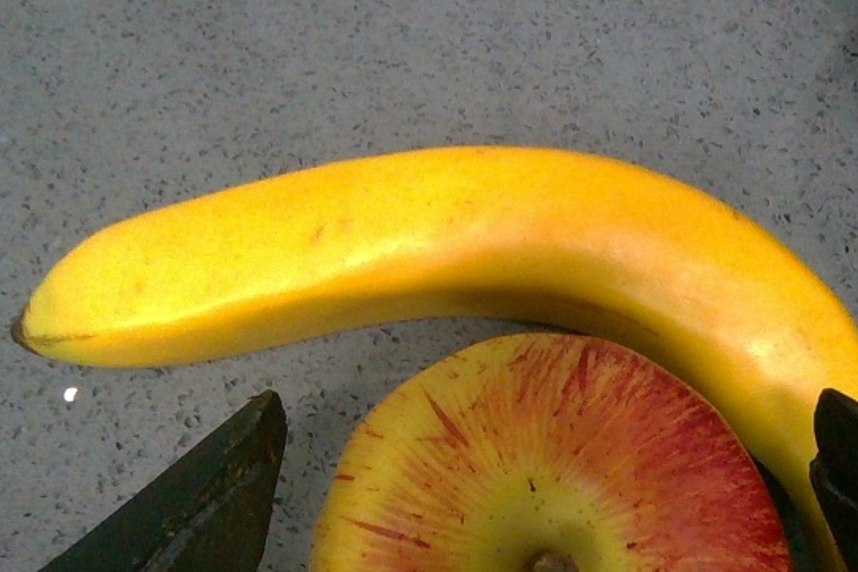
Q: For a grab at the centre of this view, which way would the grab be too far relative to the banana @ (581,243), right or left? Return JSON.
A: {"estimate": "left"}
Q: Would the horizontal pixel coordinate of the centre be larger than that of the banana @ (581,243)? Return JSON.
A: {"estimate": "no"}
